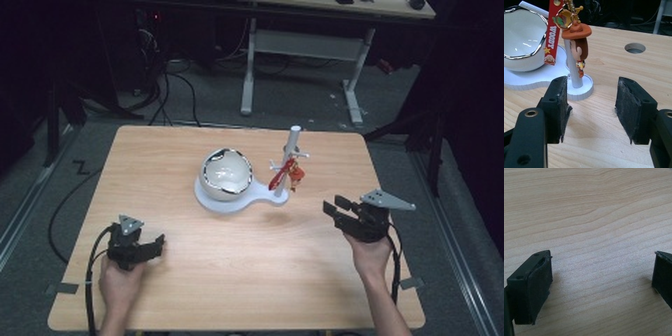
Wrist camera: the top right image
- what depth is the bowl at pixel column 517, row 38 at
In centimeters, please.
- The camera is 34.5 centimetres from the bowl at pixel column 517, row 38.
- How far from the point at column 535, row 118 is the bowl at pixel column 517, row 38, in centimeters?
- Somewhere around 33.6 centimetres.
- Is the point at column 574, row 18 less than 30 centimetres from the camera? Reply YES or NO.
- YES.
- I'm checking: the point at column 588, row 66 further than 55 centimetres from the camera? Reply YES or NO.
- NO.
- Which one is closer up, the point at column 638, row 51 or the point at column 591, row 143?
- The closer one is the point at column 591, row 143.
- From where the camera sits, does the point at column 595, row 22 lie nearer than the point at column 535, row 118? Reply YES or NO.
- NO.
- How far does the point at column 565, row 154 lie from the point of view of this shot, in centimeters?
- Somewhere near 20.9 centimetres.
